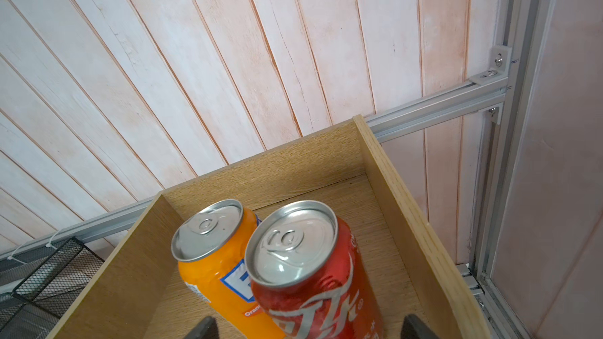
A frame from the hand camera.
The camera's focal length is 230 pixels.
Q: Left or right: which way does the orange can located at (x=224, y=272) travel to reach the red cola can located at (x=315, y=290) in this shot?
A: Right.
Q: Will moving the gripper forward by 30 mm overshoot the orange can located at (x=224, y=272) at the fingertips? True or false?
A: False.
